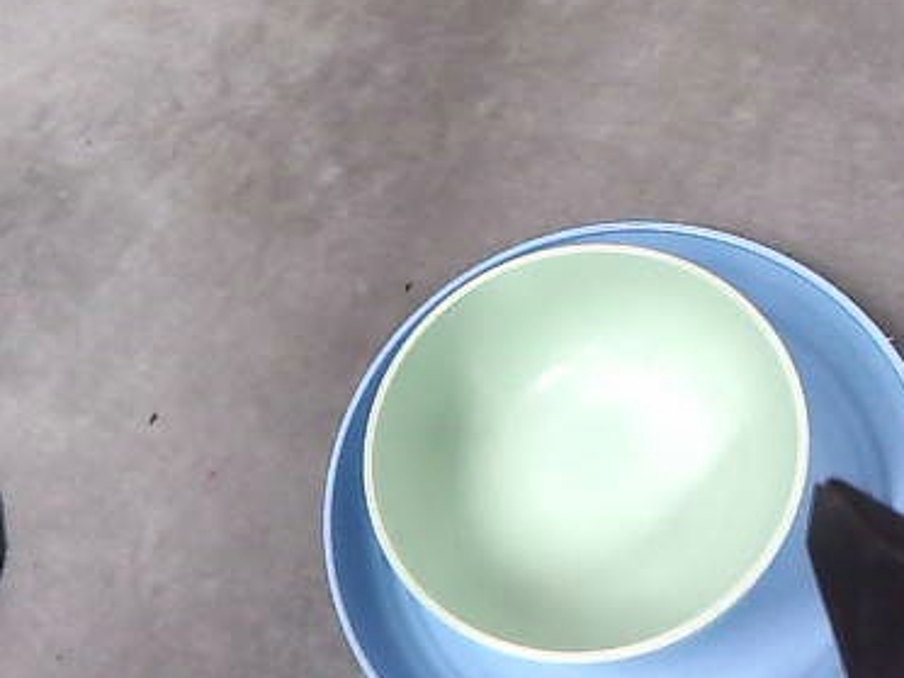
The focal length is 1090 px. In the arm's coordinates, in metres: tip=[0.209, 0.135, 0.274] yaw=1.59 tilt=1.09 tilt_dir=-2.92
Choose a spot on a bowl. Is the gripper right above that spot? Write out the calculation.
Bowl: pixel (586, 448)
Spot straight below the gripper: below the picture
Offset right in the picture ≈ -0.023 m
Offset up in the picture ≈ 0.136 m
Picture right, in the arm's axes = (cos(yaw), sin(yaw)) = (cos(1.59), sin(1.59)) = (-0.019, 1.000)
Picture up, in the arm's axes = (-sin(yaw), cos(yaw)) = (-1.000, -0.019)
Move = offset right * picture right + offset up * picture up = -0.023 * (-0.019, 1.000) + 0.136 * (-1.000, -0.019) = (-0.136, -0.026) m
New position = tip + move = (0.209, 0.135) + (-0.136, -0.026) = (0.073, 0.109) m
Distance to move = sqrt((-0.136)^2 + (-0.026)^2) = 0.138 m
Lined up (within 0.02 m)? 0.138 >= 0.02, so no
